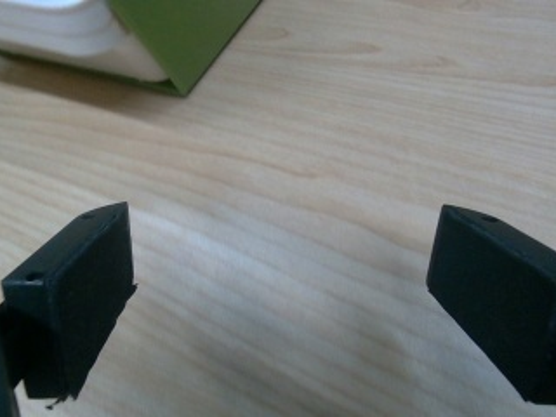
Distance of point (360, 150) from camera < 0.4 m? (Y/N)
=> Y
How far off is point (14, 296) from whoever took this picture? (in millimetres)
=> 58
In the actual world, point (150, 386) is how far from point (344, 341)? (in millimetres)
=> 59
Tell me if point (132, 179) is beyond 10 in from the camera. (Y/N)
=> N
